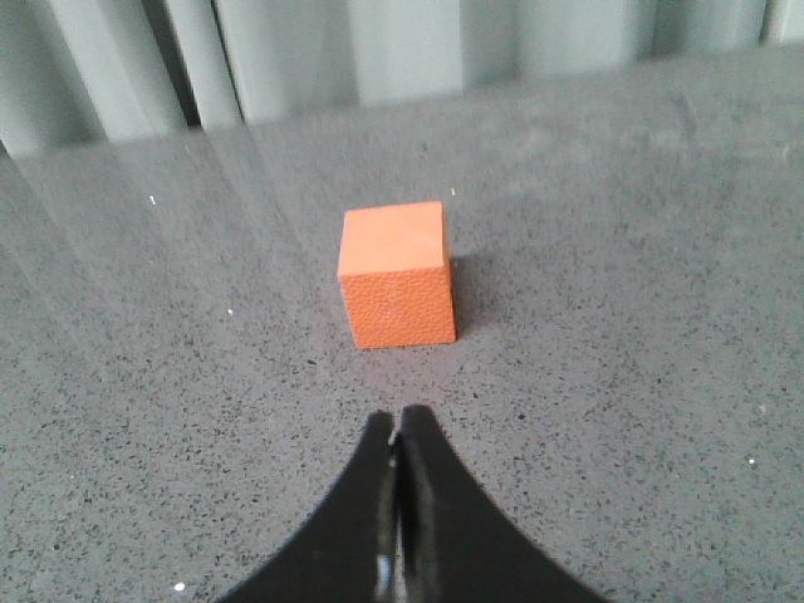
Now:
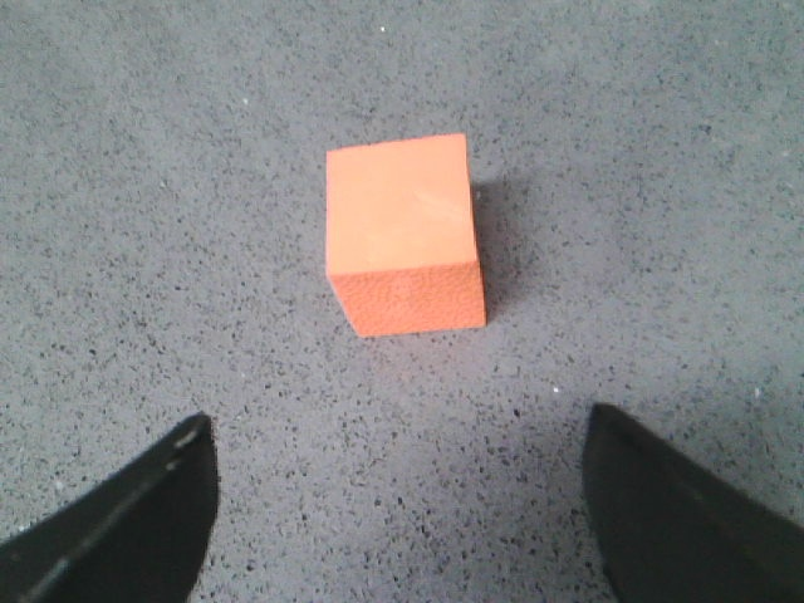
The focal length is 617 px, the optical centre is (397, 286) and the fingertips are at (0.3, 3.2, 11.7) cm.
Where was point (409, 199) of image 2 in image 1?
[400, 234]
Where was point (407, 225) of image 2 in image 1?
[397, 247]
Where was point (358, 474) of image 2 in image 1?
[349, 436]
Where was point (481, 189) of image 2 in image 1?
[458, 260]
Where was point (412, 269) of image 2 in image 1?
[398, 272]
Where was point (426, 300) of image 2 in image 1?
[409, 307]
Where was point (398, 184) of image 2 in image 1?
[394, 226]
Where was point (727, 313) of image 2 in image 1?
[637, 332]
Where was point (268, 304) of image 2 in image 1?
[289, 330]
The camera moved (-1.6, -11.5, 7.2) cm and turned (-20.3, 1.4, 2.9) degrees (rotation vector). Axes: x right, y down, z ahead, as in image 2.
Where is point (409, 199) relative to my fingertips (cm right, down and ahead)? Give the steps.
Same point in image 1: (400, 234)
Lens distortion: small
With the camera's turn undone = (400, 234) rotated by (20.3, -1.4, -2.9) degrees = (375, -3)
Parallax in y = -3 - 199 = -202 px
Pixels from centre = -3 - 286 = -289 px
Depth = (focal length * move down - pixels from centre * move ahead) / parallax = (617 * (-11.5) - (-289) * 7.2) / (-202) = (-7095.5 - (-2080.8)) / (-202) = -5014.7 / (-202) = 24.8 cm
Right of the camera = (x - centre x) * depth / focal length = (409 - 397) * 24.8 / 617 = 0.5 cm
Down from the camera = (y - centre y) * depth / focal length = (199 - 286) * 24.8 / 617 = -3.5 cm
Offset = (right, down, depth) - fingertips = (0.5, -3.5, 24.8) - (0.3, 3.2, 11.7) = (0.2, -6.7, 13.1) cm
Is that point where the fingertips would close? no
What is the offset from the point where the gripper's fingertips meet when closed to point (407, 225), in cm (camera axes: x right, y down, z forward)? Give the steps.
Same point in image 1: (397, 247)
Lens distortion: small
With the camera's turn undone = (397, 247) rotated by (20.3, -1.4, -2.9) degrees = (373, 13)
Parallax in y = 13 - 225 = -212 px
Pixels from centre = 13 - 286 = -273 px
Depth = (focal length * move down - pixels from centre * move ahead) / parallax = (617 * (-11.5) - (-273) * 7.2) / (-212) = (-7095.5 - (-1965.6)) / (-212) = -5129.9 / (-212) = 24.2 cm
Right of the camera = (x - centre x) * depth / focal length = (407 - 397) * 24.2 / 617 = 0.4 cm
Down from the camera = (y - centre y) * depth / focal length = (225 - 286) * 24.2 / 617 = -2.4 cm
Offset = (right, down, depth) - fingertips = (0.4, -2.4, 24.2) - (0.3, 3.2, 11.7) = (0.1, -5.6, 12.5) cm
Is that point where the fingertips would close? no
